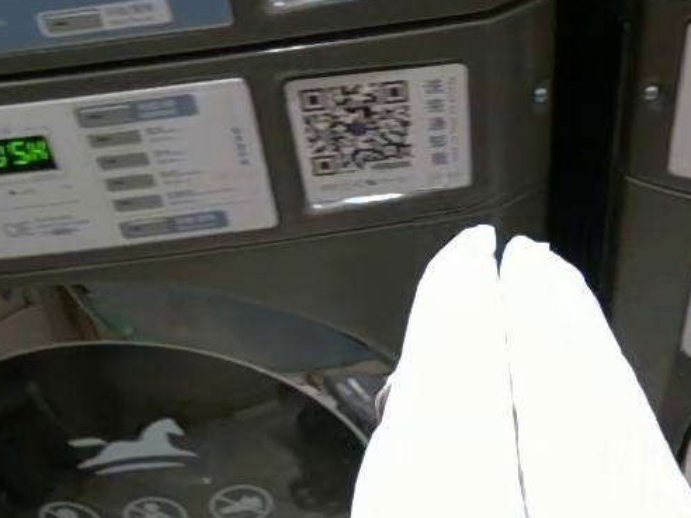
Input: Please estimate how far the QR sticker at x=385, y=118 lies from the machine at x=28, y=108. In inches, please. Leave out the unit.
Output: 8
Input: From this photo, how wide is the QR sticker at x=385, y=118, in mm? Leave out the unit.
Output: 101
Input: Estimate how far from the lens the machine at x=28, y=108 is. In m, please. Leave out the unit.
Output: 0.50
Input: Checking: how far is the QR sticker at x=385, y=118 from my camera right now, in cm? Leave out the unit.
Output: 53
